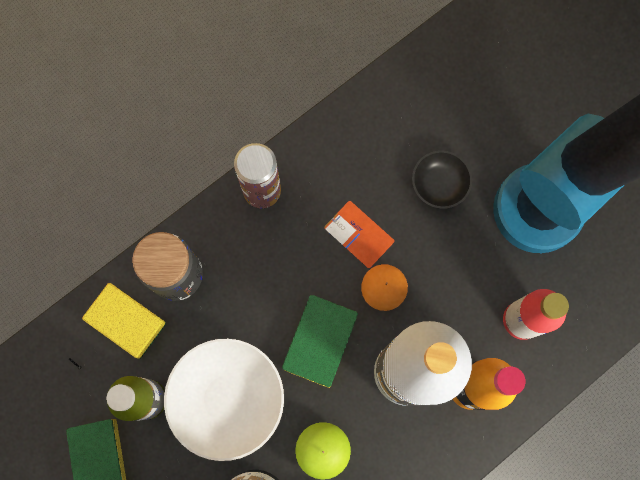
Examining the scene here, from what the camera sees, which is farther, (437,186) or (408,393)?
(437,186)

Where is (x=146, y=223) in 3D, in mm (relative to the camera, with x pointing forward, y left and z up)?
(1890, 405, 39)

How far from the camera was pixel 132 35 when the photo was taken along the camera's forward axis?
6.519 ft

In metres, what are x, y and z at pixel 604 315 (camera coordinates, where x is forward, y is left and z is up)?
(1.104, -0.389, -0.103)

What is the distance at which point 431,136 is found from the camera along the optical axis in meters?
1.156

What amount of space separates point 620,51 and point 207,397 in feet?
2.531

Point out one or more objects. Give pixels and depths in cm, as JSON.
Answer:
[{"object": "card", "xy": [359, 234], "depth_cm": 112.6}, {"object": "sponge", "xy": [320, 341], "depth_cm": 106.9}]

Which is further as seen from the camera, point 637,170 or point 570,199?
point 570,199

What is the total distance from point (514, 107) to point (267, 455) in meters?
0.598

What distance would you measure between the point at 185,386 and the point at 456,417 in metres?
0.361

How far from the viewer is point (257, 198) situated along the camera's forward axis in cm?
107.6

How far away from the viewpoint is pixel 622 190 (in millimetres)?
1141

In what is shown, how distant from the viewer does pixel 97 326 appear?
107.3 cm

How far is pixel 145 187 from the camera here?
6.259 ft

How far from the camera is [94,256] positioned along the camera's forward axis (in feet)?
6.146

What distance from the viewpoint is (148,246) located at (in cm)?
100.0

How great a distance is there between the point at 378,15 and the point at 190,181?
620 mm

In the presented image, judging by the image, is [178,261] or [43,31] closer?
[178,261]
